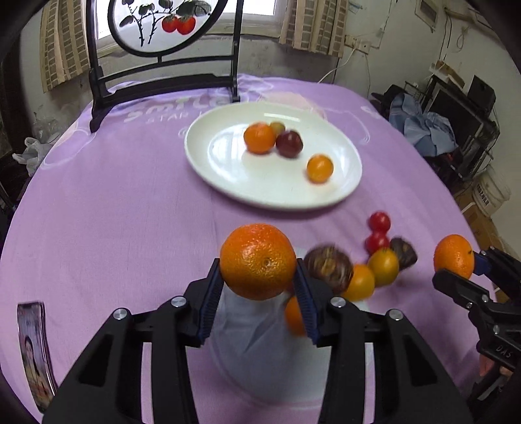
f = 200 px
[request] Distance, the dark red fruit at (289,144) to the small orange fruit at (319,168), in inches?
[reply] 2.2
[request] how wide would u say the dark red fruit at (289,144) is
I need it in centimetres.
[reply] 3.7
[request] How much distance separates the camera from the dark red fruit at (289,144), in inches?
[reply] 10.3
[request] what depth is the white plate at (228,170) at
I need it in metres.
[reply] 0.253
